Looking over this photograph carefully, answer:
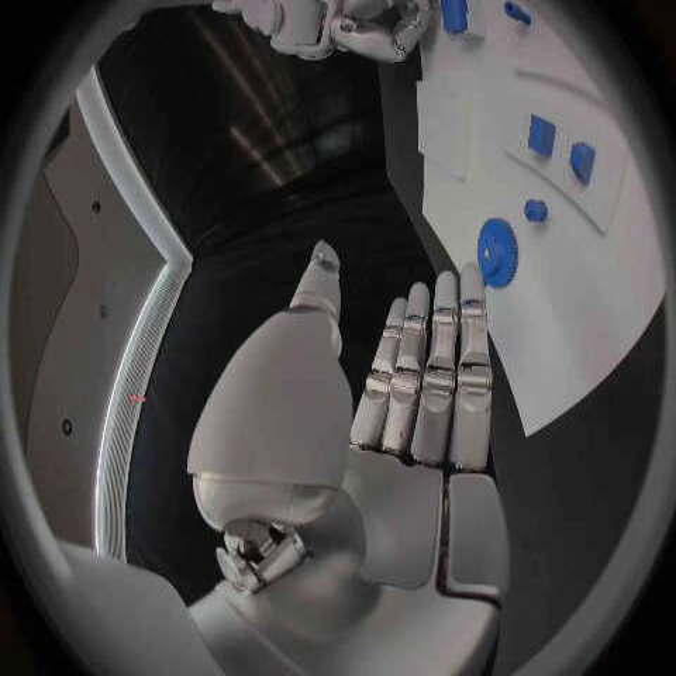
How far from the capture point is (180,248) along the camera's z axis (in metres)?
1.24

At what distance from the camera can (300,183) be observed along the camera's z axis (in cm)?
122.0

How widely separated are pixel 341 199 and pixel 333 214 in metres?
0.18

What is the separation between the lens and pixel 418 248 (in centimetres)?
93.0

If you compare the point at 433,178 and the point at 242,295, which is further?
the point at 242,295

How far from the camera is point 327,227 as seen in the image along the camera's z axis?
1.17 metres

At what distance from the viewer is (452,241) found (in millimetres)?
263

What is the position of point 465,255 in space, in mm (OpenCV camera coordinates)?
(183, -97, 233)

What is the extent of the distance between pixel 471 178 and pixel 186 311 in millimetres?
1657

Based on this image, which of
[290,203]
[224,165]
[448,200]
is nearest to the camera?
[448,200]

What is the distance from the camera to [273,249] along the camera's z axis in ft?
3.92

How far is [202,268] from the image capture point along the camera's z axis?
1.37 m

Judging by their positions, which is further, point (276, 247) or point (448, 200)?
point (276, 247)

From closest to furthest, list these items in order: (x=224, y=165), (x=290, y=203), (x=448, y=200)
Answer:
(x=448, y=200), (x=224, y=165), (x=290, y=203)

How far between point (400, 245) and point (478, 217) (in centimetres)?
85.7

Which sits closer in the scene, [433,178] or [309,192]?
[433,178]

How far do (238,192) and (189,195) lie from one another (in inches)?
16.43

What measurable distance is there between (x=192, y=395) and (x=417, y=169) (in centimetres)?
122.8

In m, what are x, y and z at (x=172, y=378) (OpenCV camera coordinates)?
(-1.068, 0.201, 0.918)

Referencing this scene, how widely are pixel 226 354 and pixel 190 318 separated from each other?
0.54 metres

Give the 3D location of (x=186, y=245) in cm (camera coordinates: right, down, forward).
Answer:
(-139.4, -67.2, 130.8)

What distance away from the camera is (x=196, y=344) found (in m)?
0.99

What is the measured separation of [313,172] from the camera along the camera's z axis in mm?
1167
